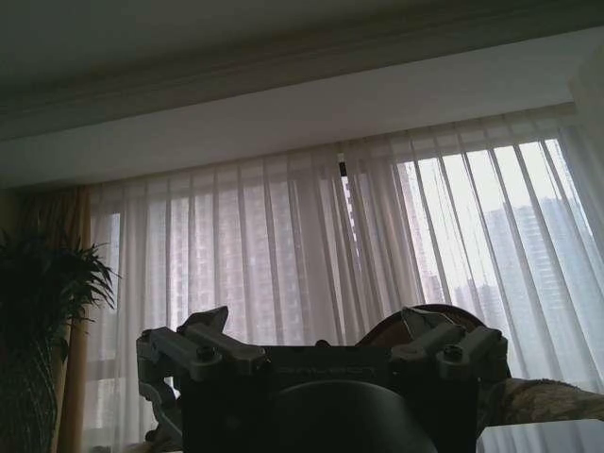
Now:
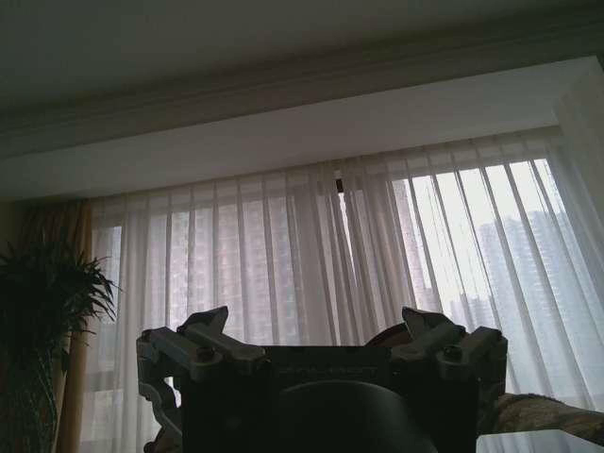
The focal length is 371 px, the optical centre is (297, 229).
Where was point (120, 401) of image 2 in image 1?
[122, 389]
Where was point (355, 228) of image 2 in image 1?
[359, 213]
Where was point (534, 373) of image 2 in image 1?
[544, 358]
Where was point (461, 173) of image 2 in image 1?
[469, 154]
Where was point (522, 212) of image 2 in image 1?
[532, 194]
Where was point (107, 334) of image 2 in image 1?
[106, 322]
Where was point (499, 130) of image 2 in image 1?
[509, 109]
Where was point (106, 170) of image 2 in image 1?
[102, 155]
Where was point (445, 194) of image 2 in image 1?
[453, 177]
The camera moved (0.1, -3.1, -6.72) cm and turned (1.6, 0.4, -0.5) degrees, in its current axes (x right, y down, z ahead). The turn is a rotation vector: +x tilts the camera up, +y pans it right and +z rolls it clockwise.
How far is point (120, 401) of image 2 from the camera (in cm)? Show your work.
Match in image 1: (122, 389)
Lens distortion: small
Without the rotation = (122, 389) rotated by (-1.6, -0.4, 0.5) degrees = (115, 400)
Disparity in x = 115 - 120 = -5 px, too small to triangulate
Estimated depth ≈ 249.4 cm
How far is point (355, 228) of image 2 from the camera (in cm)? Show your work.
Match in image 1: (359, 213)
Lens distortion: small
Without the rotation = (359, 213) rotated by (-1.6, -0.4, 0.5) degrees = (356, 224)
Disparity in y = 224 - 228 = -4 px, too small to triangulate
Estimated depth ≈ 264.6 cm
